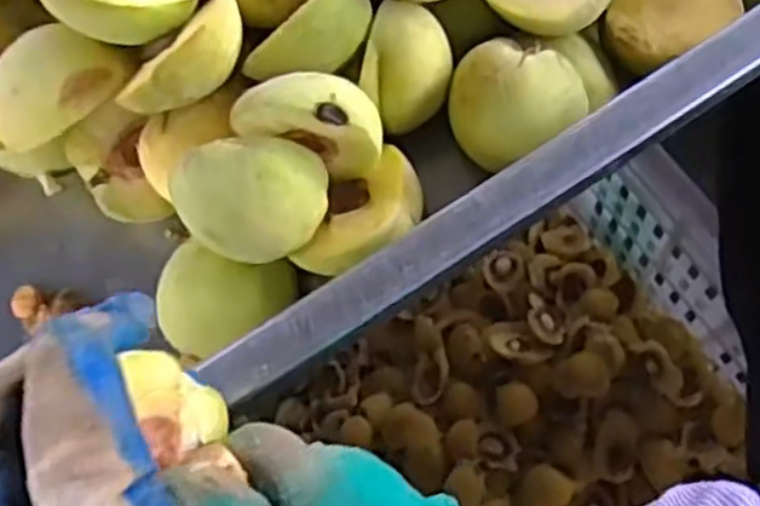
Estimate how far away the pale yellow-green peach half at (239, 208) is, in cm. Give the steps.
Edge pixels: (171, 200), (327, 200)
Physical size ≈ 5.8 cm
Apparent size = 327 − 171 = 156 px
Focal length ≈ 880 px
Depth = focal length × physical size / apparent size = 880 × 5.8 / 156 = 32.7 cm
